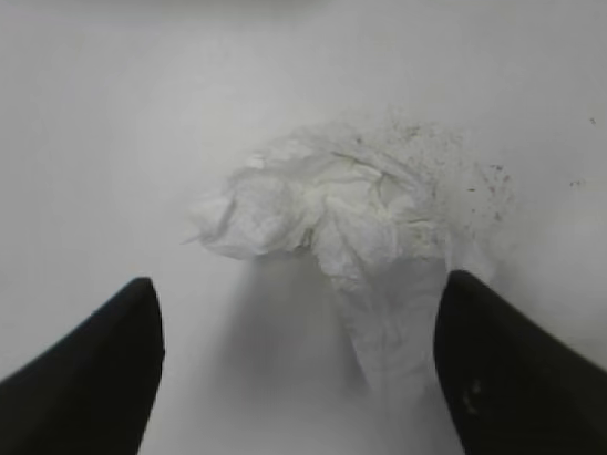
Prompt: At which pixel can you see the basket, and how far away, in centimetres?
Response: not in view

Prompt: please estimate depth for the surface at column 240, row 55
Measure in centimetres.
Response: 18.2

Prompt: Give a pixel on the wad, and its distance along the optical axis in centimetres.
Response: column 337, row 206, 17.0 centimeters

